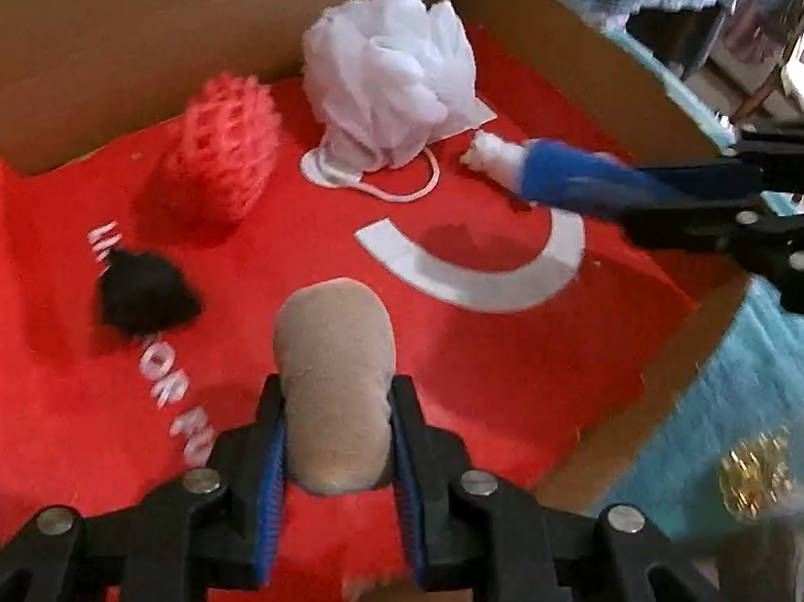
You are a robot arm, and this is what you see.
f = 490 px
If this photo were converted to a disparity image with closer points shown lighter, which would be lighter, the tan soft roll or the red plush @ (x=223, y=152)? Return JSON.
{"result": "the tan soft roll"}
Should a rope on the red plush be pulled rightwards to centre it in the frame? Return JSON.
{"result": "yes"}
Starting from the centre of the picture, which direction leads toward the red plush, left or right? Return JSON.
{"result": "left"}
